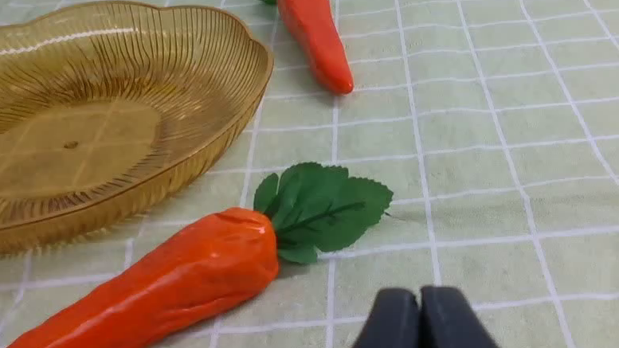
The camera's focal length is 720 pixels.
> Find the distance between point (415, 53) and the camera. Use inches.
19.3 in
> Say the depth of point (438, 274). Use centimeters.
31.7 cm
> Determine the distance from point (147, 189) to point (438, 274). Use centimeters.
14.2 cm
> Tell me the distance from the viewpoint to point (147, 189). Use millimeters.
353 mm
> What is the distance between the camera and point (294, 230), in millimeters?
330 mm
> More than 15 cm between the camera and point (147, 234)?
Yes
